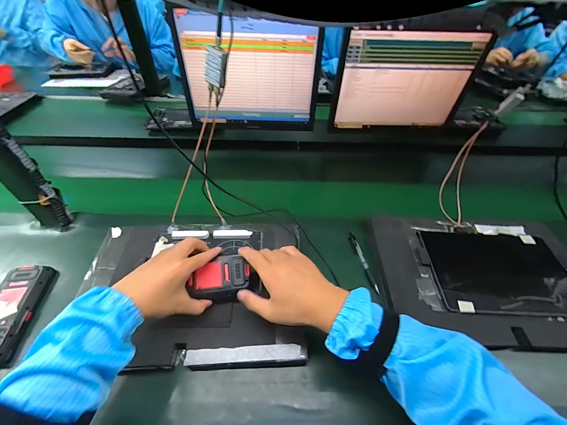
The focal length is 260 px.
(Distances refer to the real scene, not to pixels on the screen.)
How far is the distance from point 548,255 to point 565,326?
172 mm

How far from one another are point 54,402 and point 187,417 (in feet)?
0.566

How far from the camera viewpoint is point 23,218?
1.939 ft

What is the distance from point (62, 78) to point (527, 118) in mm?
2016

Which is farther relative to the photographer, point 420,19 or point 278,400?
point 420,19

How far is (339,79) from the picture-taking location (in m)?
0.671

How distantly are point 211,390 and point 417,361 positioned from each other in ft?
0.938

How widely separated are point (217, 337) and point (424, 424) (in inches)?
11.28

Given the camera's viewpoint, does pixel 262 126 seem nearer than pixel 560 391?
No

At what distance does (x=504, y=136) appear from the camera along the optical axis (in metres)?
1.135

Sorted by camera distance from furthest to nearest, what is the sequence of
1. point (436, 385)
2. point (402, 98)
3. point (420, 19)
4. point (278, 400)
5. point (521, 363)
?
point (402, 98) > point (420, 19) > point (521, 363) > point (278, 400) > point (436, 385)

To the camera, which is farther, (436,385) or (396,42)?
(396,42)

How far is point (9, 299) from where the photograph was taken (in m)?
0.437

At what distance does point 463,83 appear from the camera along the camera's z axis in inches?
26.47

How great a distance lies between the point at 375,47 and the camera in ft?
2.002

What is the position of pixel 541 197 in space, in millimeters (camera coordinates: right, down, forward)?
(583, -34, 580)

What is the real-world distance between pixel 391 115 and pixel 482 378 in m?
0.679

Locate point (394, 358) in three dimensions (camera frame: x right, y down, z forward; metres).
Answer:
(0.125, 0.165, 0.291)

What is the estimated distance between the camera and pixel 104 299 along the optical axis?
311 millimetres

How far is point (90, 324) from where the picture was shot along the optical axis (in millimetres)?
288

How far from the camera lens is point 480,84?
113.9cm

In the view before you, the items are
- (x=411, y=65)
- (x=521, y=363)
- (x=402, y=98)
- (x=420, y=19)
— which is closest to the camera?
(x=521, y=363)

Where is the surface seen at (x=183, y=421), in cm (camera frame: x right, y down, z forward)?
(-13.7, 28.8, 35.5)
